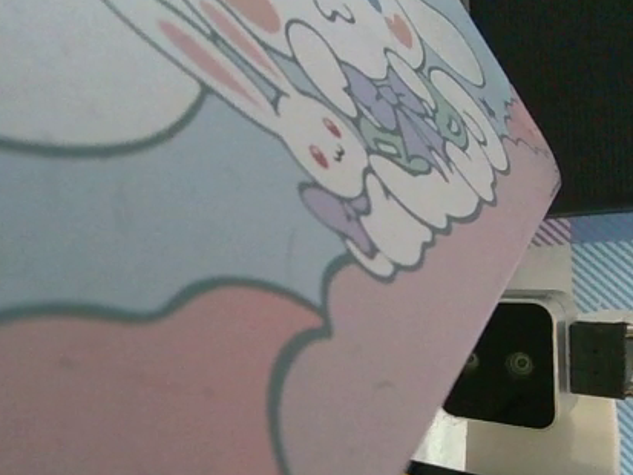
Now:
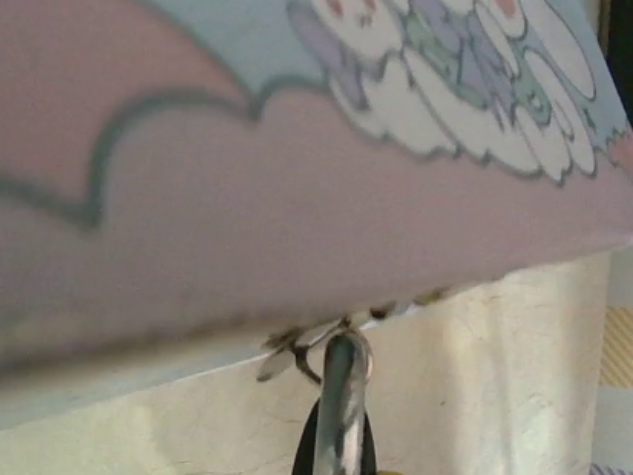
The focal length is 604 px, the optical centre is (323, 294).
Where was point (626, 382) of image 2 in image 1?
hidden
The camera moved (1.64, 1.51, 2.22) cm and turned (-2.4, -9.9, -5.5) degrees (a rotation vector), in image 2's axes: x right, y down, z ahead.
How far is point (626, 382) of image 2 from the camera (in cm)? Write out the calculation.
Match in image 1: hidden, so can't triangulate
Depth ≈ 64.4 cm
